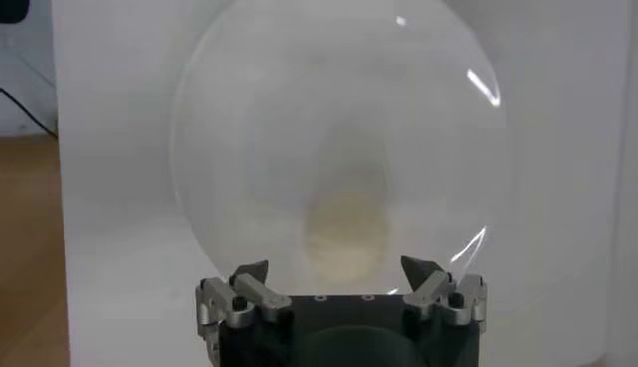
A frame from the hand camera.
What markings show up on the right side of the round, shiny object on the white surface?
Its right side shows bright white streaks of reflected light.

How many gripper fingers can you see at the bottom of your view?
I can see two gripper fingers, one on each side.

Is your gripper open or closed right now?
My gripper is open.

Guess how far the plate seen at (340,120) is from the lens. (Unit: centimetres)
about 30.0 centimetres

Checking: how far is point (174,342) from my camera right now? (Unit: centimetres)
about 28.3 centimetres

